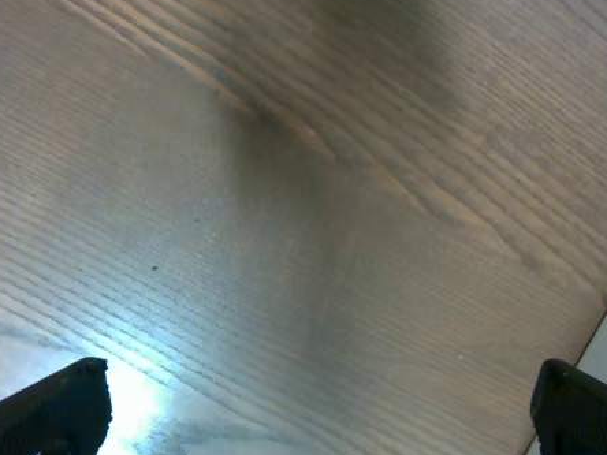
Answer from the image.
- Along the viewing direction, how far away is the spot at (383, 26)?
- It's 30.9cm away.
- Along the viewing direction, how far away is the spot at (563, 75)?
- It's 33.6cm away.
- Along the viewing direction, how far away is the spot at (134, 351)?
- It's 28.2cm away.
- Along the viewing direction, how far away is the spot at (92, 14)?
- It's 27.5cm away.
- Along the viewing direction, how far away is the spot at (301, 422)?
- It's 30.2cm away.
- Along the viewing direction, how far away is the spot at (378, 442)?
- It's 31.2cm away.
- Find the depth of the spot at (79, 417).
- Close to 8.8cm.
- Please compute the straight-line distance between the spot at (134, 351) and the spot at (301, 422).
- approx 12.0cm
